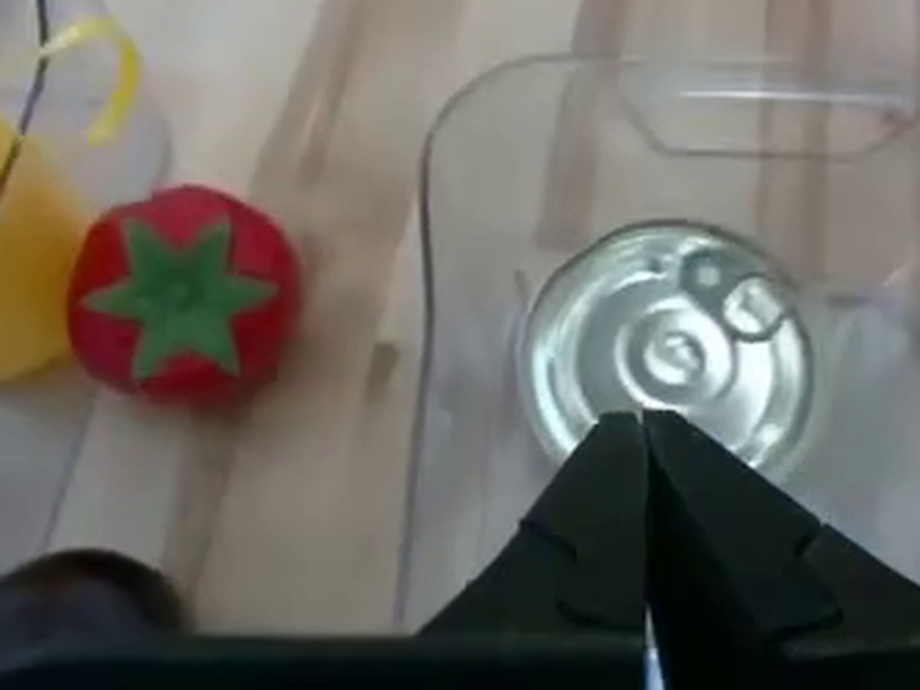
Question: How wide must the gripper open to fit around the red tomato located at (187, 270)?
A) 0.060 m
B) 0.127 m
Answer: A

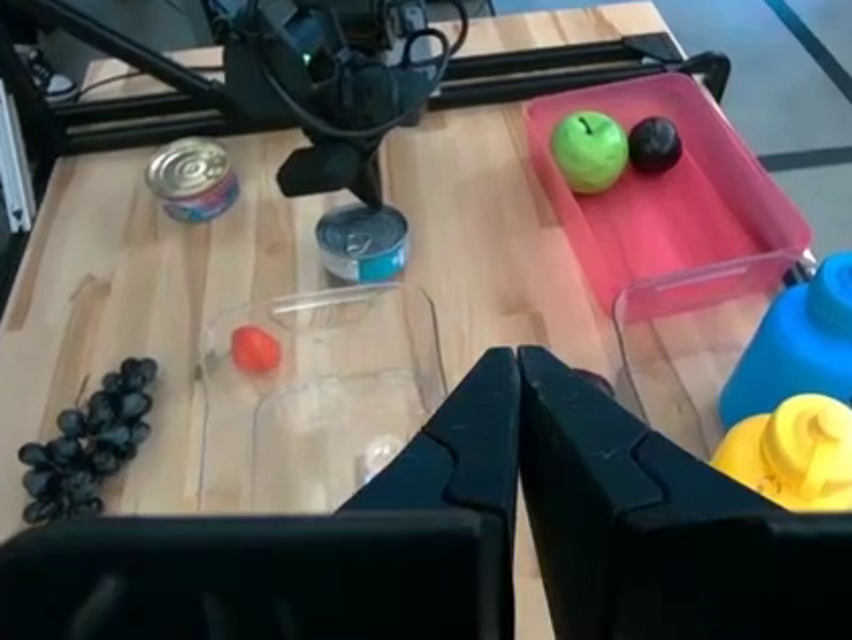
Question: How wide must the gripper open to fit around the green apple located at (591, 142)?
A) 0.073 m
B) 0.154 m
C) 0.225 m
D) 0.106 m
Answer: A

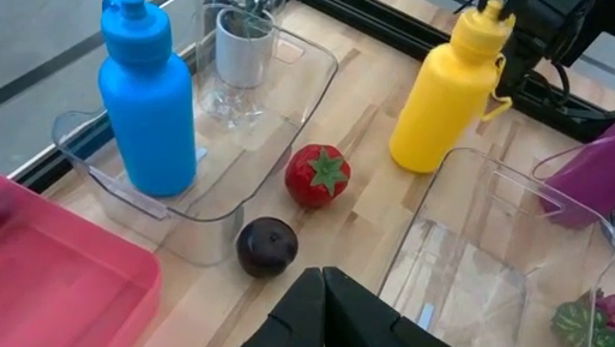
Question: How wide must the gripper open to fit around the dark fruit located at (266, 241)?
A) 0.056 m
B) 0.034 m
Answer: A

